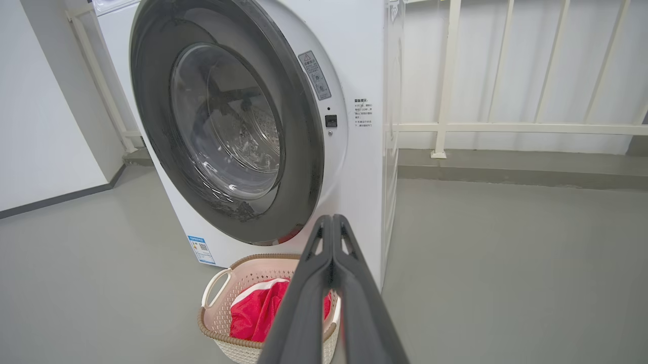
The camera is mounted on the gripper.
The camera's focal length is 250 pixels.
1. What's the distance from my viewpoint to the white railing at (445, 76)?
103.5 centimetres
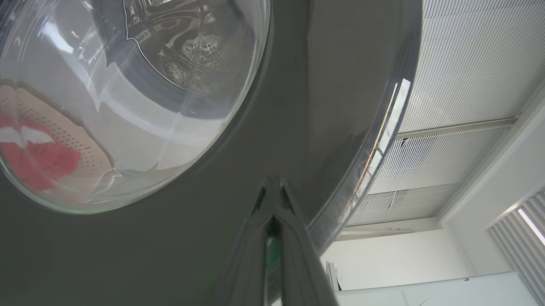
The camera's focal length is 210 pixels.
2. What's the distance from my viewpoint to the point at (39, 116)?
38.8 centimetres
